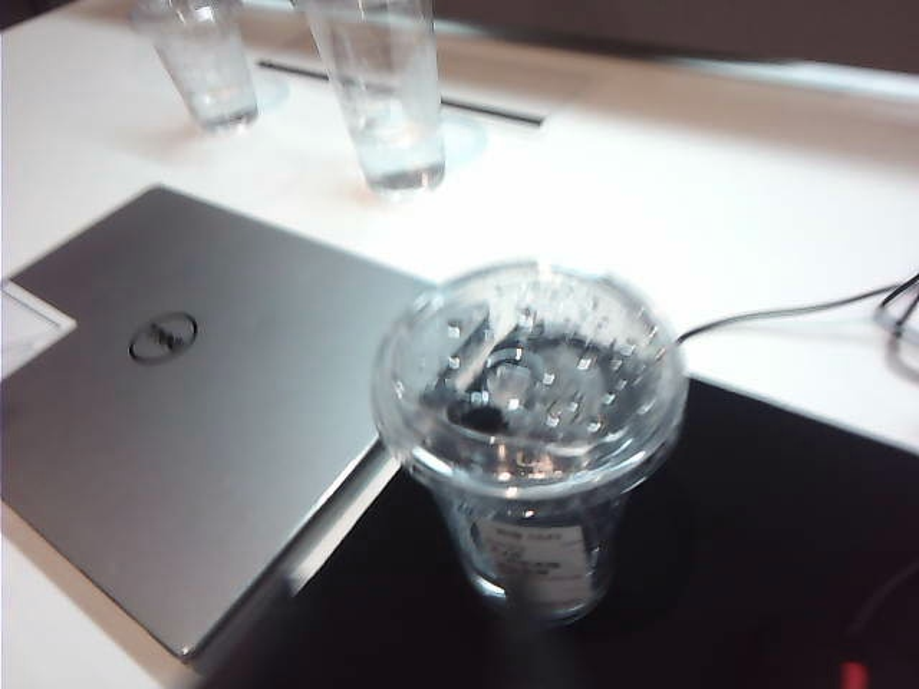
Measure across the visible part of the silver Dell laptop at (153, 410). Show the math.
Real size: about 23.1 cm
Endpoints: (50, 540), (292, 236)
Apparent size = sqrt((292 - 50)^2 + (540 - 236)^2) = 389 px
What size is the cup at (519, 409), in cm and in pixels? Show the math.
Real size: about 10.5 cm
Endpoints: (456, 548), (582, 275)
Apparent size = sqrt((582 - 456)^2 + (548 - 275)^2) = 301 px
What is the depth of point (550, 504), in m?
0.169
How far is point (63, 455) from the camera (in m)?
0.338
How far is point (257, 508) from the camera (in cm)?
30.0
